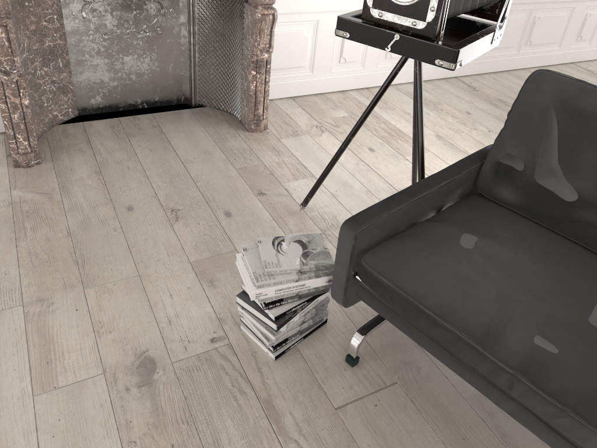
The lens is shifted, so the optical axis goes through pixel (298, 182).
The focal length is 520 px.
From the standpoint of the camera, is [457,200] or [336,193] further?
[336,193]

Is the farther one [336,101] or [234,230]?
[336,101]

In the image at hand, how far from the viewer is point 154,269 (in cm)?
218

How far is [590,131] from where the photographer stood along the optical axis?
5.70ft

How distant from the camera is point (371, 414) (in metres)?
1.70

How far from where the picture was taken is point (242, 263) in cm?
180

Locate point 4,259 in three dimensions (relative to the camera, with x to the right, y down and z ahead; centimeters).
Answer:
(-123, 32, 215)

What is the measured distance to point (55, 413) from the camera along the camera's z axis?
1603mm

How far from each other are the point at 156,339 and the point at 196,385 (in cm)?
25

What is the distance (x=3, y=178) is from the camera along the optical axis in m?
2.64

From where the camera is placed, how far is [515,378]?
1.27 meters

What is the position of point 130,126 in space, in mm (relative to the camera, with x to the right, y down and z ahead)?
(-1057, -351, 3238)

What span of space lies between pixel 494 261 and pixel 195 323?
1.10 metres

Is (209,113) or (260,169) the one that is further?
(209,113)

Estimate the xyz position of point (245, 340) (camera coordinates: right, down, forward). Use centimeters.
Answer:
(-20, 58, 191)

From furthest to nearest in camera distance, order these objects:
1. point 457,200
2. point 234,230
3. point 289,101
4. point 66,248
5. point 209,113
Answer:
point 289,101
point 209,113
point 234,230
point 66,248
point 457,200

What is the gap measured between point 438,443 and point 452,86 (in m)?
3.32

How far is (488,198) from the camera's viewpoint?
2.00 meters

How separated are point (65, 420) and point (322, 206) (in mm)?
1517

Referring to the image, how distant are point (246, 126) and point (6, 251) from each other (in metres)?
1.60

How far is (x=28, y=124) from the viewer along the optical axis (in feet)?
8.73

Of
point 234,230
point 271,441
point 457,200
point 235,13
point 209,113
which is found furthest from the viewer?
point 209,113

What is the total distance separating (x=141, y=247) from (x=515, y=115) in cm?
164
